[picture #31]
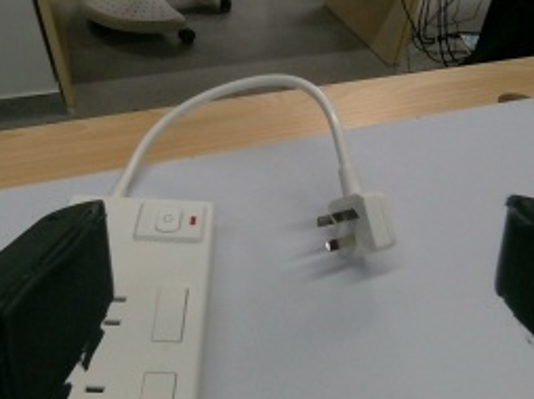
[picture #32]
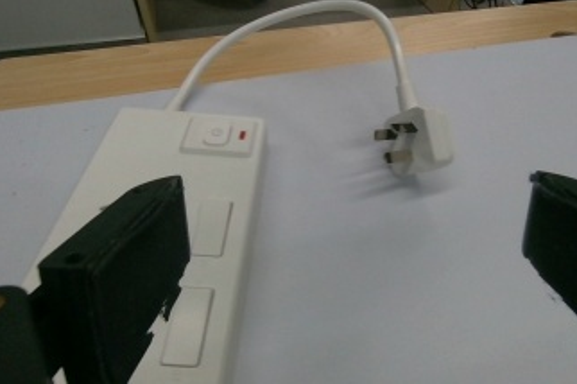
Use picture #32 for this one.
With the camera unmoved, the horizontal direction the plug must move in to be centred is left.
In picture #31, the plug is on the right.
